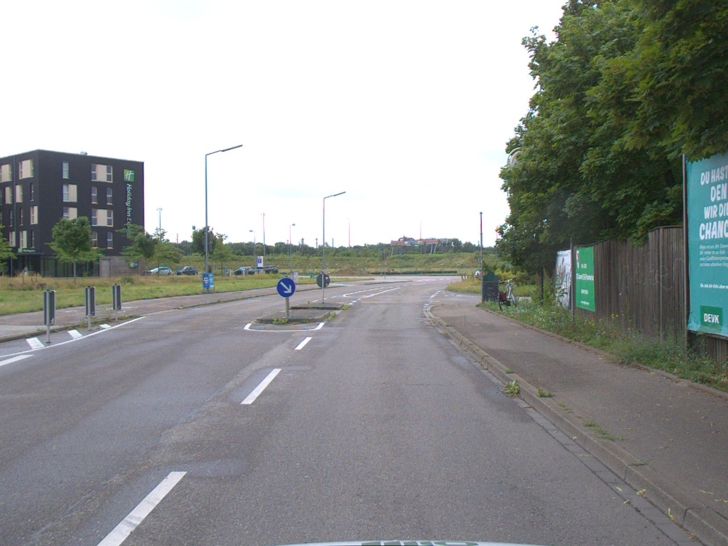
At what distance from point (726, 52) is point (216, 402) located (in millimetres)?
6265

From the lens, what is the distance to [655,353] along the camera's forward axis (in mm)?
10750

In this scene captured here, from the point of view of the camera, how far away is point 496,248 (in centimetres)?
2417

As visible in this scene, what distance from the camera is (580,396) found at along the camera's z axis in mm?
8465

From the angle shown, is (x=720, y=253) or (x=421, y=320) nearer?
(x=720, y=253)

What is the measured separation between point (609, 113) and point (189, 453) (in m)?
4.68

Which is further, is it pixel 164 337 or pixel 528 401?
pixel 164 337

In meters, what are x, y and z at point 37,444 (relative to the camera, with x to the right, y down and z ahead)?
(-2.95, 1.48, 6.72)

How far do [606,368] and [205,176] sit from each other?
3861 centimetres

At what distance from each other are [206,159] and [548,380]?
39.3 metres

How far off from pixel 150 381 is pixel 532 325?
10.6m

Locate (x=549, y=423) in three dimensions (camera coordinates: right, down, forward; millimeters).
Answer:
(1942, 1505, 7669)

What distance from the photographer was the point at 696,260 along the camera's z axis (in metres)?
10.5

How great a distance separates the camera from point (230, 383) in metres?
10.2

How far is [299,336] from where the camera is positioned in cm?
1791

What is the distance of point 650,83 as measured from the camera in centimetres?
599

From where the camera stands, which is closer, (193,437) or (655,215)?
(193,437)

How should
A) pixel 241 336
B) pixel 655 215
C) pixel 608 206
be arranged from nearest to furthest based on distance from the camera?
1. pixel 655 215
2. pixel 608 206
3. pixel 241 336

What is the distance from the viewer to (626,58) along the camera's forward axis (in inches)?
256

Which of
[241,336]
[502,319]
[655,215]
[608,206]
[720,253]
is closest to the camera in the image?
[720,253]

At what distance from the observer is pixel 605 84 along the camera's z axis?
644 centimetres

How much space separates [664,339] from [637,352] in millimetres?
482

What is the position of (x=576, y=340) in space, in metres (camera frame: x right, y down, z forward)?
(4.14, 1.24, 14.26)
